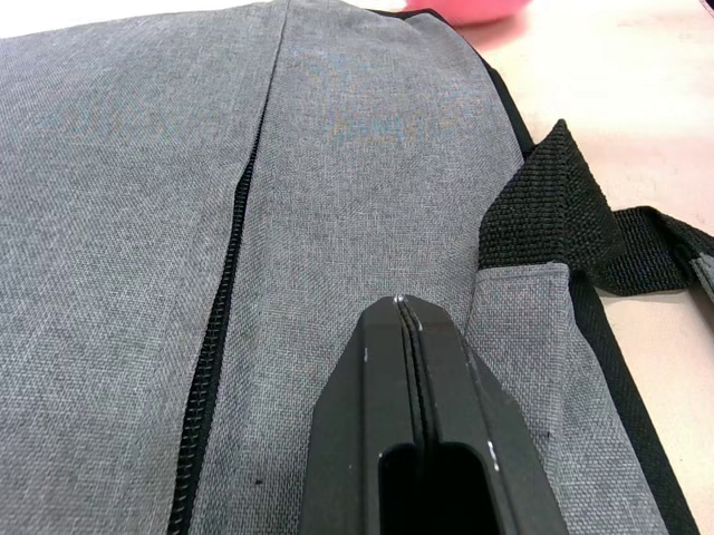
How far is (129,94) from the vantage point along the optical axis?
0.137 meters

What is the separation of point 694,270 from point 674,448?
0.168ft

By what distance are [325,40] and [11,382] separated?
15.4 centimetres

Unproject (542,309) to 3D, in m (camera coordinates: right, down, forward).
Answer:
(0.039, 0.009, 0.092)

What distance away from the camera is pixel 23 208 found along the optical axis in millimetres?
103

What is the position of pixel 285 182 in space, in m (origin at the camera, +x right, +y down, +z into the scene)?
(-0.020, -0.023, 0.121)

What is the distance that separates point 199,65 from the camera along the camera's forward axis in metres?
0.155

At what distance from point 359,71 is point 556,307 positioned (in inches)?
4.37

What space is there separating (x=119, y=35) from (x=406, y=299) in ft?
0.533

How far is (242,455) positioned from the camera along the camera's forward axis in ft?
0.254

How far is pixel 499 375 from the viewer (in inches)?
3.50

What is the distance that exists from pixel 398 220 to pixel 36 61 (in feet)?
0.452

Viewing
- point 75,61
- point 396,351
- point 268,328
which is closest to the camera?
point 396,351

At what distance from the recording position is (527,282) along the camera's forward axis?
9.7 cm

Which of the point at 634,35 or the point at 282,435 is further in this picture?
the point at 634,35

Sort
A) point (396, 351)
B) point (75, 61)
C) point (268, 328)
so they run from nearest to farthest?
point (396, 351) < point (268, 328) < point (75, 61)

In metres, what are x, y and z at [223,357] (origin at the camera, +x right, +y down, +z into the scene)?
(-0.026, 0.018, 0.086)

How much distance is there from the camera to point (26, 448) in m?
0.070

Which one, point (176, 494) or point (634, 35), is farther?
point (634, 35)

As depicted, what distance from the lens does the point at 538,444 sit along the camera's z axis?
0.080 metres

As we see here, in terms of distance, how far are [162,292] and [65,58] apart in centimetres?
11.4

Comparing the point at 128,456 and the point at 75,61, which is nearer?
the point at 128,456

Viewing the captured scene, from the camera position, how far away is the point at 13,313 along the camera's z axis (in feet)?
0.280
